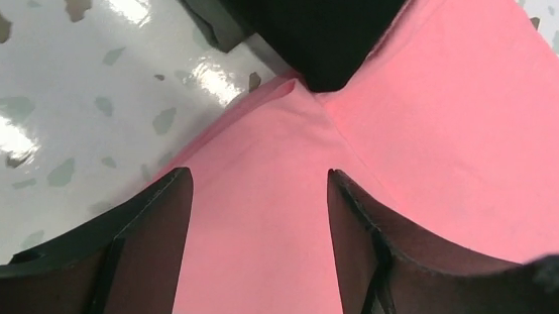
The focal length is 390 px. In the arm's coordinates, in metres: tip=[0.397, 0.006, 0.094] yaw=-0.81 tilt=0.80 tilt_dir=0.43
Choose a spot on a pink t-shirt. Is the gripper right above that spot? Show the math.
Pink t-shirt: pixel (462, 124)
Going straight down, the gripper lands at: (224, 146)
Offset right in the image ~ 0.175 m
Offset up in the image ~ 0.002 m
Image right, in the arm's axes = (cos(yaw), sin(yaw)) = (cos(-0.81), sin(-0.81)) = (0.689, -0.724)
Image up, in the arm's axes = (-sin(yaw), cos(yaw)) = (0.724, 0.689)
Move = offset right * image right + offset up * image up = 0.175 * (0.689, -0.724) + 0.002 * (0.724, 0.689) = (0.122, -0.125) m
Goal = tip + move = (0.397, 0.006) + (0.122, -0.125) = (0.519, -0.119) m
Length of the move = sqrt(0.122**2 + (-0.125)**2) = 0.175 m
Lined up (within 0.02 m)? 0.175 >= 0.02, so no
